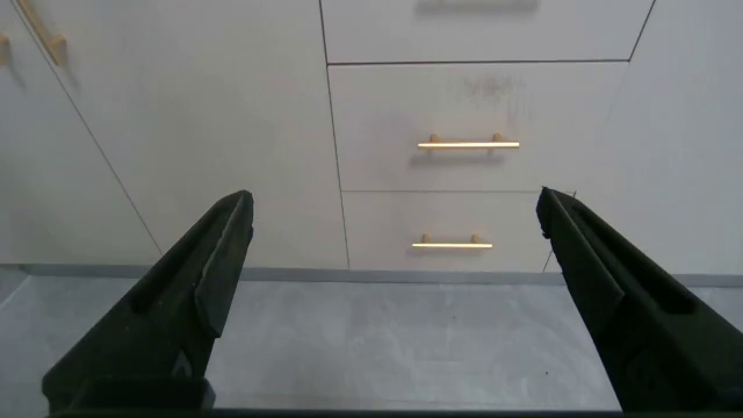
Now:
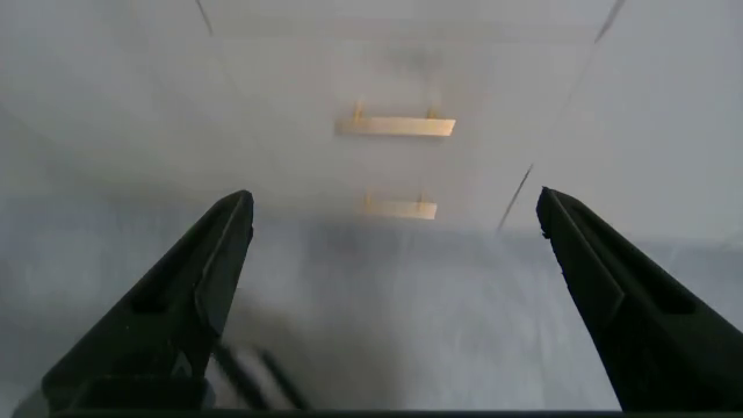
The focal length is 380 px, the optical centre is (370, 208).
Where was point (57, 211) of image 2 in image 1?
[84, 290]
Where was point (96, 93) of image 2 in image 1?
[203, 132]
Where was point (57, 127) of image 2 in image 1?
[144, 174]
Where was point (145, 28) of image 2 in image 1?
[278, 64]
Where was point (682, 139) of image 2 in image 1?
[697, 147]
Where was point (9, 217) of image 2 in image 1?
[30, 299]
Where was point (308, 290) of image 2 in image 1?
[361, 349]
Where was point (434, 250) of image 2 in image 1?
[482, 300]
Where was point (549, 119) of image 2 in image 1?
[594, 132]
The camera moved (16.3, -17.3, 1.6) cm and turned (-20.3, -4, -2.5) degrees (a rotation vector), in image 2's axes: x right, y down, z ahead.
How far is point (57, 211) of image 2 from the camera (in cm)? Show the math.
Match in image 1: (84, 290)
Lens distortion: small
Without the rotation = (84, 290) rotated by (20.3, 4, 2.5) degrees = (125, 142)
Disparity in y = 142 - 211 = -69 px
Pixels from centre = 142 - 208 = -66 px
Depth = (focal length * move down - pixels from centre * move ahead) / disparity = (380 * (-17.3) - (-66) * 1.6) / (-69) = (-6574 - (-105.6)) / (-69) = -6468.4 / (-69) = 93.7 cm
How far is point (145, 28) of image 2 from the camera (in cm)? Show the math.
Match in image 1: (278, 64)
Lens distortion: small
Without the rotation = (278, 64) rotated by (20.3, 4, 2.5) degrees = (299, -123)
Disparity in x = 299 - 145 = 154 px
Pixels from centre = 299 - 370 = -71 px
Depth = (focal length * move right - pixels from centre * move ahead) / disparity = (380 * 16.3 - (-71) * 1.6) / 154 = (6194 - (-113.6)) / 154 = 6307.6 / 154 = 41.0 cm
